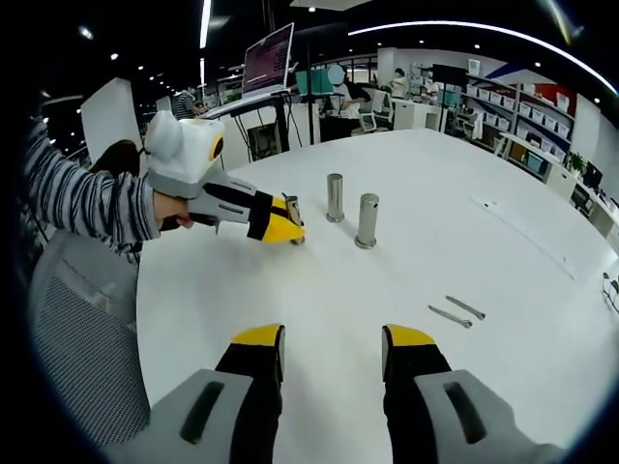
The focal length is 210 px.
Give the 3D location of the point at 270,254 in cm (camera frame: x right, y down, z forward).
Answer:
(-6.2, 2.2, 24.0)

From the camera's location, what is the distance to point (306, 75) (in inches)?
53.86

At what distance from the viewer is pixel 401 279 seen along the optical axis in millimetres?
202

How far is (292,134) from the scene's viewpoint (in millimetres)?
1893

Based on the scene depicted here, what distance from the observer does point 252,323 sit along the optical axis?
0.565 feet

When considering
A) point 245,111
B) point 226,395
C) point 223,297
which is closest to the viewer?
point 226,395

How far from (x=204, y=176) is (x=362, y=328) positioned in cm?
20.5

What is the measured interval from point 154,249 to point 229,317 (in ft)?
0.70

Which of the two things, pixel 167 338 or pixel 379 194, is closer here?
pixel 167 338

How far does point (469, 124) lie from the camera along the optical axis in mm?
3025

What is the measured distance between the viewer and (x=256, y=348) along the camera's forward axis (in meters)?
0.08

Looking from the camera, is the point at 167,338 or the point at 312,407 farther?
the point at 167,338

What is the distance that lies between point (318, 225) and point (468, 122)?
494.3cm

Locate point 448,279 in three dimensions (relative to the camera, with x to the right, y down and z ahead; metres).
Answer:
(0.140, 0.048, 0.195)

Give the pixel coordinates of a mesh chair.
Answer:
[78,329]

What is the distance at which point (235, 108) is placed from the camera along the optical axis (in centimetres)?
41.4

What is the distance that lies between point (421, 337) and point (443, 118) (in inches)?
158.25

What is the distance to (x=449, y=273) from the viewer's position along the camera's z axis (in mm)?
201
